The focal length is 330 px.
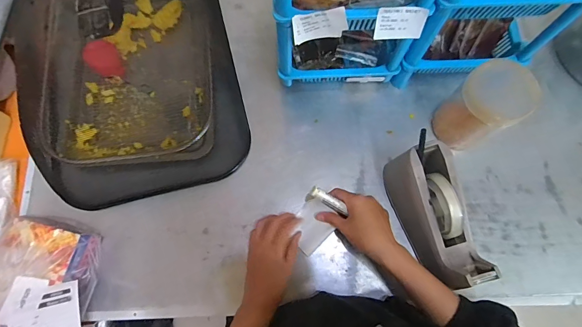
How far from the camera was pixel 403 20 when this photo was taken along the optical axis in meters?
0.42

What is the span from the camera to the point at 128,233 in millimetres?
534

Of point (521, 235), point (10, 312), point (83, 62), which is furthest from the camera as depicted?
point (83, 62)

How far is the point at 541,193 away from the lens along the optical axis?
537 mm

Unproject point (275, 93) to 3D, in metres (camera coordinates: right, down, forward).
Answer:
(-0.028, -0.124, 0.593)

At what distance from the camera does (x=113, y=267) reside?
519 millimetres

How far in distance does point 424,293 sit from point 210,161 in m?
0.37

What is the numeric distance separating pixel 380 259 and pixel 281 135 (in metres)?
0.25

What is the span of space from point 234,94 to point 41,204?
1.204ft

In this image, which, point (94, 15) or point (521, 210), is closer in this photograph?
point (94, 15)

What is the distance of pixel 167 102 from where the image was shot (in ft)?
1.94

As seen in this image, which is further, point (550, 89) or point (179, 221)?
point (550, 89)

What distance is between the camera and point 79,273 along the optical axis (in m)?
0.47

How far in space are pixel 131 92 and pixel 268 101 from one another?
0.819 ft

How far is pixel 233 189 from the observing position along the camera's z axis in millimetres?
552

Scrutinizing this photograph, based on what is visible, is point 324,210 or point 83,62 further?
point 83,62

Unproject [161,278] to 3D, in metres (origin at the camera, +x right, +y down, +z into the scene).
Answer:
(-0.202, 0.180, 0.513)

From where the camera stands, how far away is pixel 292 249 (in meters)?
0.47

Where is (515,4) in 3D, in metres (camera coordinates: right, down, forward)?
(0.267, -0.190, 0.408)

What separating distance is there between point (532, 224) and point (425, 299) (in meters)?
0.24

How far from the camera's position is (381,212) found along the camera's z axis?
476mm

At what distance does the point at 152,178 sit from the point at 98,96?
0.617ft

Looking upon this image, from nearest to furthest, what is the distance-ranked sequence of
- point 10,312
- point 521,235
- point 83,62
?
point 10,312
point 521,235
point 83,62
